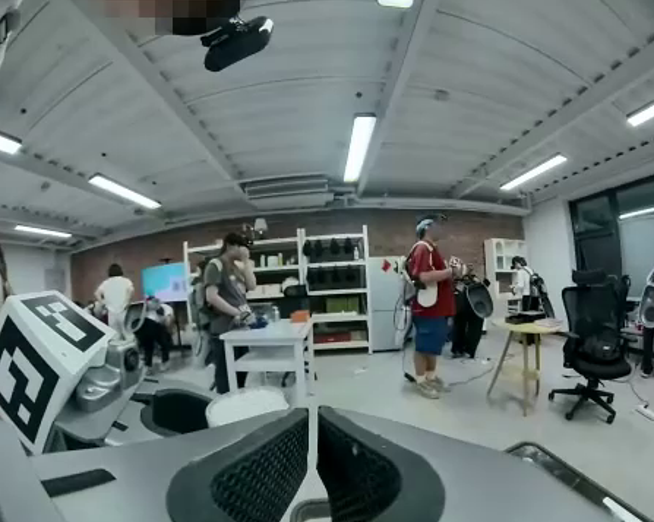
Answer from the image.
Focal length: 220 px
The surface at (x=433, y=402) lies at roughly 1.70 metres from the camera.
The camera is separated from the surface at (x=294, y=202) by 3.74 metres.
Between the surface at (x=315, y=282) and the surface at (x=227, y=123), the one more in the foreground is the surface at (x=227, y=123).
The depth at the surface at (x=296, y=252) is 3.78 metres.
Of the surface at (x=468, y=370) and the surface at (x=351, y=261), the one nearer the lens is the surface at (x=468, y=370).
distance from the surface at (x=296, y=252) to the surface at (x=433, y=402) is roughly 2.96 metres
